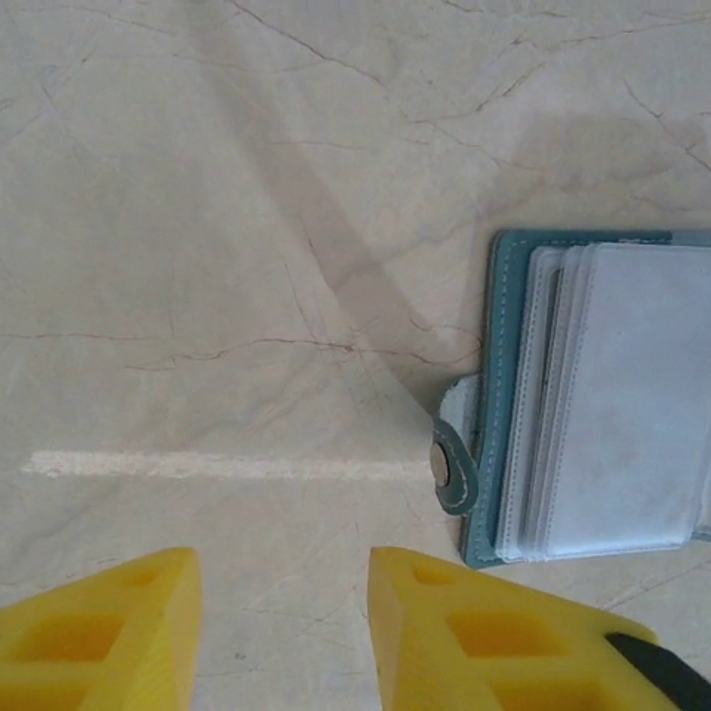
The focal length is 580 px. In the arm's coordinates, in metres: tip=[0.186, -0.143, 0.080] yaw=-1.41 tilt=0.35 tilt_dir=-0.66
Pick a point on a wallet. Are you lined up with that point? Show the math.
Wallet: pixel (643, 402)
Spot straight below the gripper: (217, 438)
Offset right in the picture ≈ 0.124 m
Offset up in the picture ≈ 0.004 m
Picture right, in the arm's axes = (cos(yaw), sin(yaw)) = (cos(-1.41), sin(-1.41)) = (0.160, -0.987)
Picture up, in the arm's axes = (-sin(yaw), cos(yaw)) = (0.987, 0.160)
Move = offset right × picture right + offset up × picture up = 0.124 × (0.160, -0.987) + 0.004 × (0.987, 0.160) = (0.024, -0.122) m
Goal = tip + move = (0.186, -0.143) + (0.024, -0.122) = (0.210, -0.265) m
Distance to move = √(0.024² + (-0.122)²) = 0.124 m
Lined up (within 0.02 m)? 0.124 ≥ 0.02, so no
